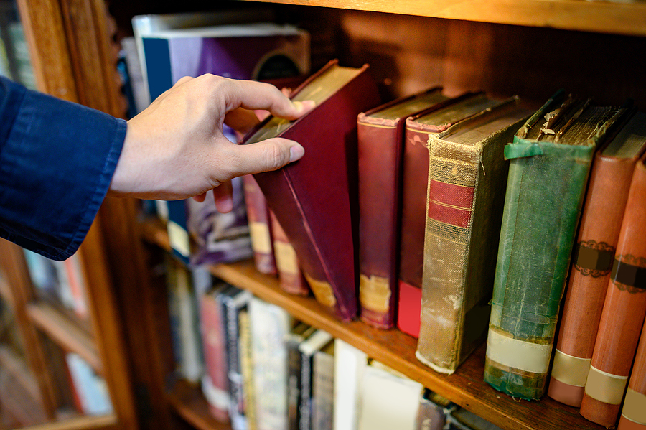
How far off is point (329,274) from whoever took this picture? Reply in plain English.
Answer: 596 mm from the camera.
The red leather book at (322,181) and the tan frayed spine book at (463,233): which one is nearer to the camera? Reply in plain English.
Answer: The tan frayed spine book.
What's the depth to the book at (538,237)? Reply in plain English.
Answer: Depth: 463 mm.
